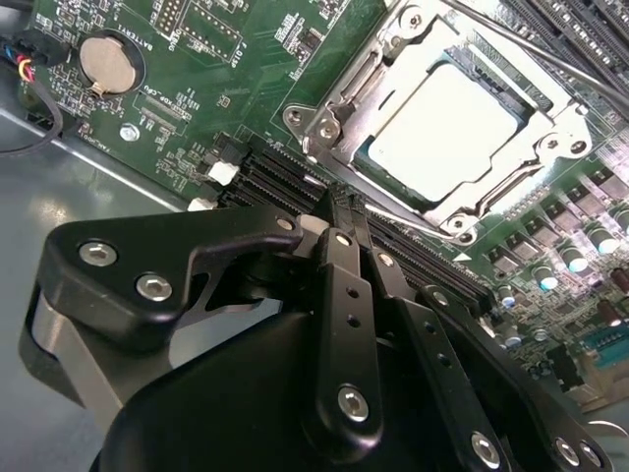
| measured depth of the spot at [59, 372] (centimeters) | 7.5 |
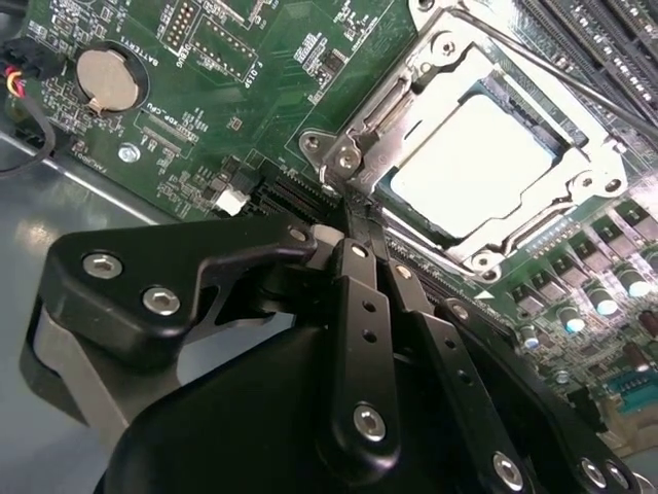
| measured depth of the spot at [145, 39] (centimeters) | 12.9 |
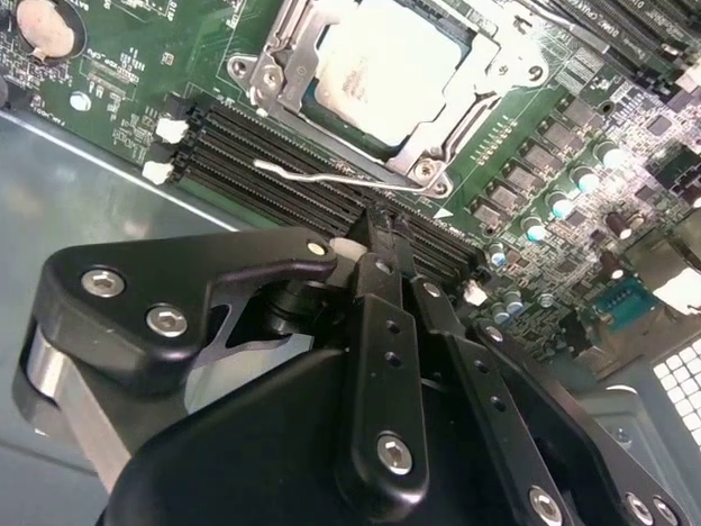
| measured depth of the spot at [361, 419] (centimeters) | 6.6 |
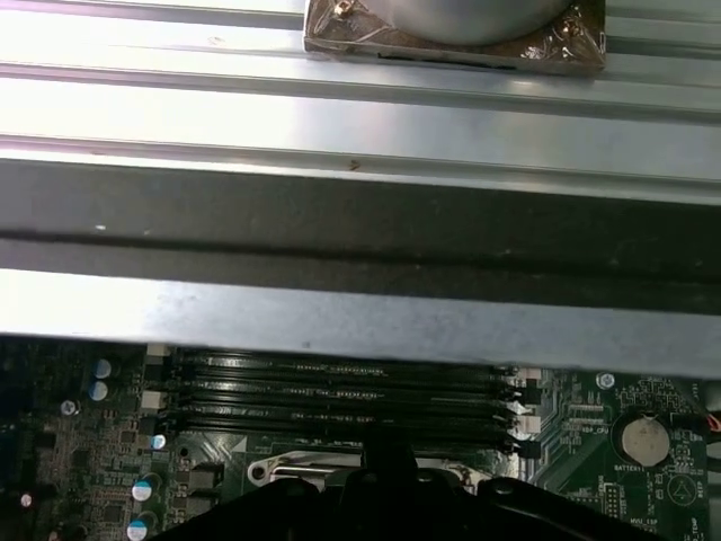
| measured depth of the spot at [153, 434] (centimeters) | 17.1 |
